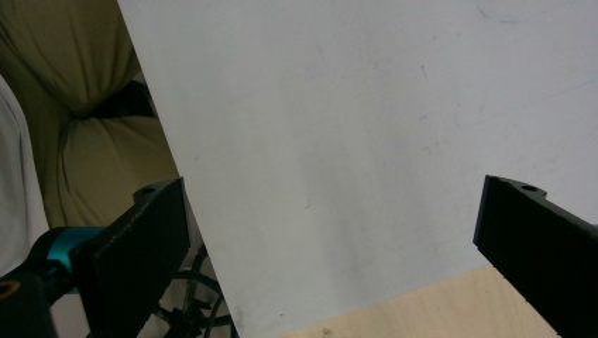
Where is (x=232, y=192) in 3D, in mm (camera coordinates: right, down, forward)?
(-60, 22, 279)

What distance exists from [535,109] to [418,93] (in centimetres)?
10.6

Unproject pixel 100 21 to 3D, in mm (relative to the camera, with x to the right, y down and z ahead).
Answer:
(-269, -200, 413)

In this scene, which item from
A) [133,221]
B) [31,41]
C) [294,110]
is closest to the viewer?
[133,221]

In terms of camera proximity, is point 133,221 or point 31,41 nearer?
point 133,221

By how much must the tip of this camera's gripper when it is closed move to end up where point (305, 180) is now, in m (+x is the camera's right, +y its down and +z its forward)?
(-0.003, 0.005, 0.165)

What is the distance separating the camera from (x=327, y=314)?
11.08 inches

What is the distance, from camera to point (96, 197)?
0.396 meters

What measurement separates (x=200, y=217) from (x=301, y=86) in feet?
0.491

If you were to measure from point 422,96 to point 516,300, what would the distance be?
0.717 feet

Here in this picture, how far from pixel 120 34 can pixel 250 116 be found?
0.291 m

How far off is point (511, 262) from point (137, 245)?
0.097 meters

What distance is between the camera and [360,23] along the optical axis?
0.273 m

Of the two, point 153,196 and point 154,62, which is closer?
point 153,196

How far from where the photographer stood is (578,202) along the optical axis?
274mm

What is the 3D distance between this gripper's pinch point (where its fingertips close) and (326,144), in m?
0.168

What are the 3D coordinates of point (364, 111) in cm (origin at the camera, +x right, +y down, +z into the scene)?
(5.9, -5.1, 27.5)

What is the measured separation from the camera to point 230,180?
0.279m

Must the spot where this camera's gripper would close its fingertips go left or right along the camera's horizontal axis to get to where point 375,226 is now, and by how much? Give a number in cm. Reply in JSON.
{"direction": "right", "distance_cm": 6.1}

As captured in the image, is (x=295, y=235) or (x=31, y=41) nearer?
(x=295, y=235)

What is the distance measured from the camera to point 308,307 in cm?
28.1

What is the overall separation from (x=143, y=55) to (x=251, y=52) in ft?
0.327

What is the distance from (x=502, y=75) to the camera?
272 millimetres

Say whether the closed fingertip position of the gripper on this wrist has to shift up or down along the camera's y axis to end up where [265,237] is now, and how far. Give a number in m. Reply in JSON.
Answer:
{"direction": "down", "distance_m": 0.056}

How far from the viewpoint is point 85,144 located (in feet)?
1.349

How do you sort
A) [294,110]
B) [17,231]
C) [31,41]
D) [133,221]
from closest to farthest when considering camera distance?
1. [133,221]
2. [294,110]
3. [17,231]
4. [31,41]

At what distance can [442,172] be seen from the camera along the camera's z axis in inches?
10.86
